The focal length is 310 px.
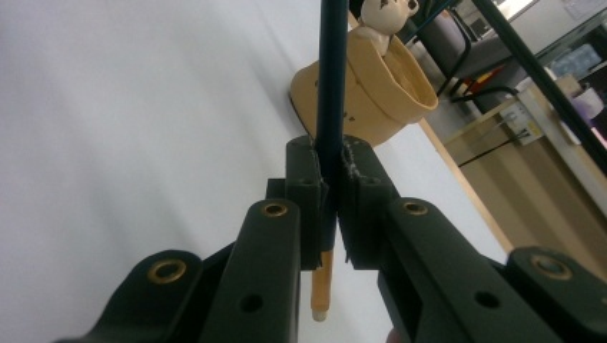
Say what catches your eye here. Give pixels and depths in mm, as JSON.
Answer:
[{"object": "cup", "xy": [372, 93], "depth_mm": 193}, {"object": "dark pencil", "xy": [329, 73], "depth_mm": 98}]

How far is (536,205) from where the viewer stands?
1319mm

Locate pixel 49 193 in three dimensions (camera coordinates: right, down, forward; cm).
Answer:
(-9.4, 0.8, 11.5)

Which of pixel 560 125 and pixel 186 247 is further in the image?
pixel 560 125

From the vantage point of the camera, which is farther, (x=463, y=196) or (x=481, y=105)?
(x=481, y=105)

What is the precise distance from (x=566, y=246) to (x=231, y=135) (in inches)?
63.71

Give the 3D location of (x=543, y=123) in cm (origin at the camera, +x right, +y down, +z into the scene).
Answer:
(95.8, -19.1, 123.1)

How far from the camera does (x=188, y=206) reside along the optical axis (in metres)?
0.146

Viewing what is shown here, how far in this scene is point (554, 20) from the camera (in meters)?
3.346

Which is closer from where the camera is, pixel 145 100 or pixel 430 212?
pixel 430 212

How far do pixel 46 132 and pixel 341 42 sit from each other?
0.121m

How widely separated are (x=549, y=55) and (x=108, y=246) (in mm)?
4323

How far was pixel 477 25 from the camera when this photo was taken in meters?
3.402

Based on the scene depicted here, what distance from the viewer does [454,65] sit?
2920 mm

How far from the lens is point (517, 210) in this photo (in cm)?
136.8

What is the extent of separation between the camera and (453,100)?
3.450 metres

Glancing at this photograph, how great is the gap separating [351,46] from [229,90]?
3.29 inches

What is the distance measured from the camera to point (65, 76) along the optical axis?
0.459 ft
